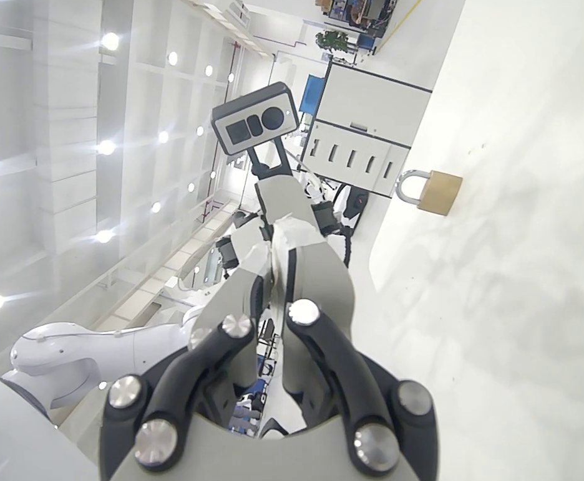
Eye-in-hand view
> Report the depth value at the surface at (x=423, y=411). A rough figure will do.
7 cm
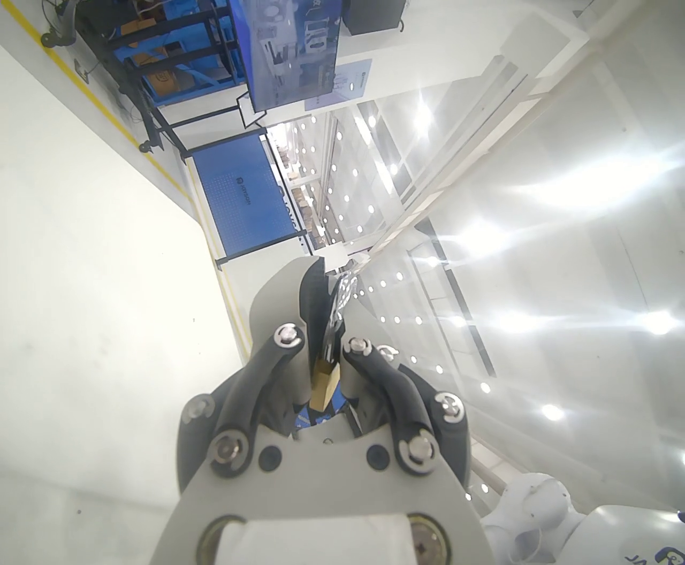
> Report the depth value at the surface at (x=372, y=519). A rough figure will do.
5 cm
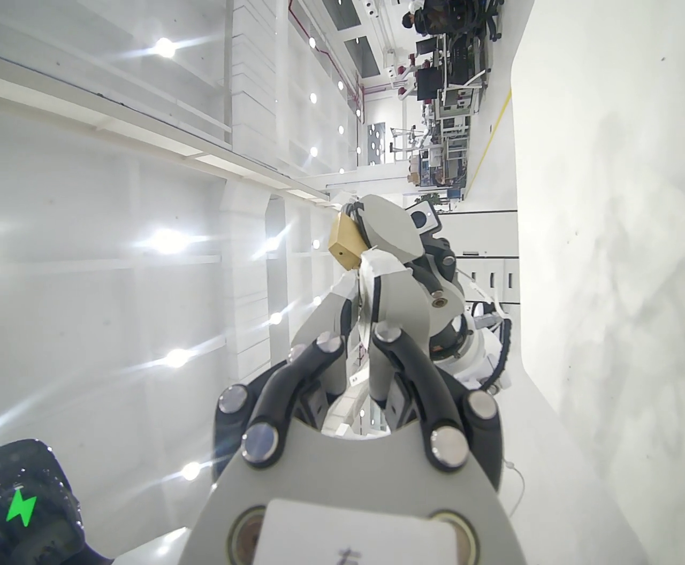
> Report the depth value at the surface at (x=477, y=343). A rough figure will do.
25 cm
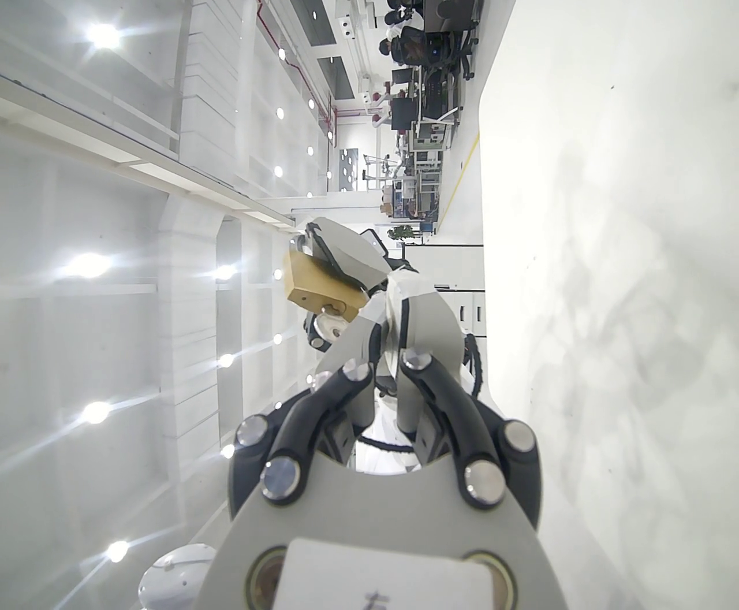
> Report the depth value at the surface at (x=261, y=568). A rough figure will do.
5 cm
